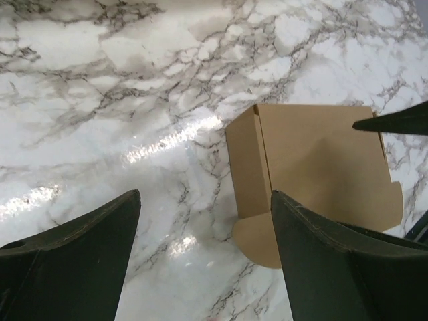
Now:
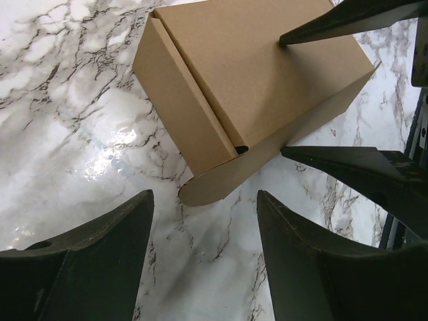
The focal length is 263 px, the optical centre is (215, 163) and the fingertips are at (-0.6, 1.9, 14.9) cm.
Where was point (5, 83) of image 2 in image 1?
[149, 82]
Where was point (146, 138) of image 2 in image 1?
[211, 144]
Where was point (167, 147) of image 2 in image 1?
[222, 156]
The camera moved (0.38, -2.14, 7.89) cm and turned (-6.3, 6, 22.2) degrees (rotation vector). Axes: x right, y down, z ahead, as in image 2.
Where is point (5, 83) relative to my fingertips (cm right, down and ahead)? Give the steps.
Match in image 1: (149, 82)
Lens distortion: small
Corrected for the turn = (149, 82) rotated by (6.3, -6, -22.2) degrees = (83, 85)
Parallax in x = 83 − 5 = 78 px
Pixels from centre = 83 − 215 = -132 px
Depth = (focal length × move right − pixels from centre × move ahead) ÷ parallax = (263 × 0.38 − (-132) × 7.89) ÷ 78 = (99.94 − (-1041.48)) ÷ 78 = 1141.42 ÷ 78 = 14.6 cm
Right of the camera ≈ -11.9 cm
Down from the camera ≈ -4.5 cm
Offset = (right, down, depth) − fingertips = (-11.9, -4.5, 14.6) − (-0.6, 1.9, 14.9) = (-11.3, -6.4, -0.3) cm
Would closing now pinch that exact spot? no
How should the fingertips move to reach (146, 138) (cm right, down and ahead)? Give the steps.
Match in image 1: (211, 144)
Lens distortion: small
Corrected for the turn = (211, 144) rotated by (6.3, -6, -22.2) degrees = (171, 123)
Parallax in x = 171 − 146 = 25 px
Pixels from centre = 171 − 215 = -44 px
Depth = (focal length × move right − pixels from centre × move ahead) ÷ parallax = (263 × 0.38 − (-44) × 7.89) ÷ 25 = (99.94 − (-347.16)) ÷ 25 = 447.1 ÷ 25 = 17.9 cm
Right of the camera = (x − centre x) × depth ÷ focal length = (146 − 215) × 17.9 ÷ 263 = -4.7 cm
Down from the camera = (y − centre y) × depth ÷ focal length = (138 − 163) × 17.9 ÷ 263 = -1.7 cm
Offset = (right, down, depth) − fingertips = (-4.7, -1.7, 17.9) − (-0.6, 1.9, 14.9) = (-4.1, -3.6, 3.0) cm
Would closing now pinch that exact spot? no
